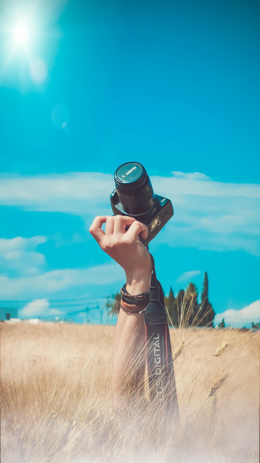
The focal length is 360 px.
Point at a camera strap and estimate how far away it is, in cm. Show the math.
Position in the image: (159, 348)
Edge pixels: (149, 253), (167, 414)
Span in the image = √((167 - 149)² + (414 - 253)²) = 162 px
Real span ≈ 28.5 cm
Depth = focal length × real span / span in the image = 360 × 28.5 / 162 = 63.3 cm
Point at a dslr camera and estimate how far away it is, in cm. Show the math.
Position in the image: (140, 199)
Edge pixels: (117, 167), (160, 229)
Span in the image = √((160 - 117)² + (229 - 167)²) = 75 px
Real span ≈ 15.2 cm
Depth = focal length × real span / span in the image = 360 × 15.2 / 75 = 73.0 cm
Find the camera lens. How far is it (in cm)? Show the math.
Position in the image: (134, 188)
Edge pixels: (126, 162), (141, 213)
Span in the image = √((141 - 126)² + (213 - 162)²) = 53 px
Real span ≈ 10.5 cm
Depth = focal length × real span / span in the image = 360 × 10.5 / 53 = 71.3 cm
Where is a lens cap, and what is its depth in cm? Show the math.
Position in the image: (130, 175)
Edge pixels: (115, 180), (146, 171)
Span in the image = √((146 - 115)² + (180 - 171)²) = 32 px
Real span ≈ 6.3 cm
Depth = focal length × real span / span in the image = 360 × 6.3 / 32 = 70.9 cm
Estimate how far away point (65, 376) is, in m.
0.696
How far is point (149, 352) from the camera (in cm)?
62.9
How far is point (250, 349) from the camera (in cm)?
74.5
